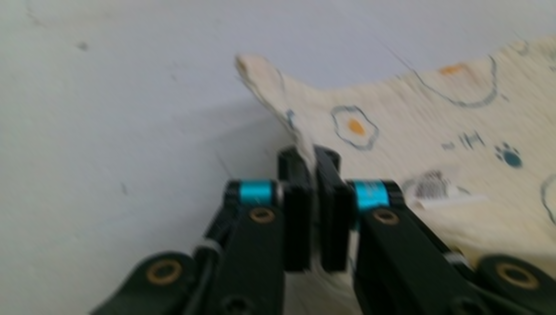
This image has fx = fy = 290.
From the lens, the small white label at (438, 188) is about 13.1 centimetres away.
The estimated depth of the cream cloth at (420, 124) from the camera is 16.6 centimetres.
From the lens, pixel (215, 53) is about 18.0 centimetres away.
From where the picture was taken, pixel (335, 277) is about 9.3 centimetres away.
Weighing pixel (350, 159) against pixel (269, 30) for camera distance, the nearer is pixel (350, 159).
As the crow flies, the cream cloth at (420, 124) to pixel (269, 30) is 11.9 centimetres.
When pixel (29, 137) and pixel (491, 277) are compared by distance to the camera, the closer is pixel (491, 277).
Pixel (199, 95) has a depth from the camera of 15.8 centimetres.
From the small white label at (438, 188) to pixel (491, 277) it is 8.5 centimetres.
